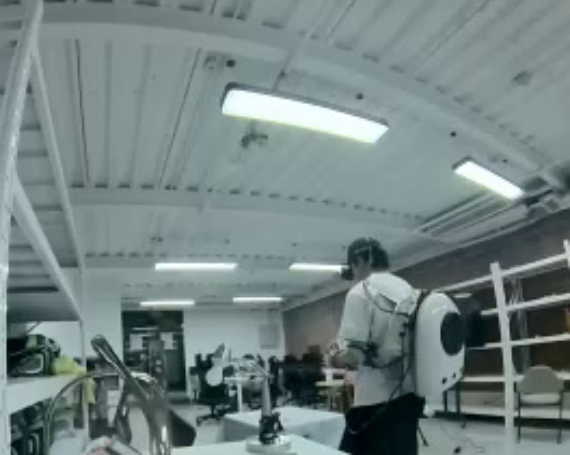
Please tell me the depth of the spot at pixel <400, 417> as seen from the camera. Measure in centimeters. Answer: It's about 134 cm away.
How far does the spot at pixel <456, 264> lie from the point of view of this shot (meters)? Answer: Roughly 5.16 m from the viewpoint.
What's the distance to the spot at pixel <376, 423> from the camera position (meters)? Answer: I'd say 1.34 m.
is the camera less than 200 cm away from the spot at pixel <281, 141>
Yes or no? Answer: No.
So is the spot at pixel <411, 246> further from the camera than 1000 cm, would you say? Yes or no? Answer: No.
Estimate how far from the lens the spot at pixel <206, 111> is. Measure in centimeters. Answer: I'd estimate 251 cm.
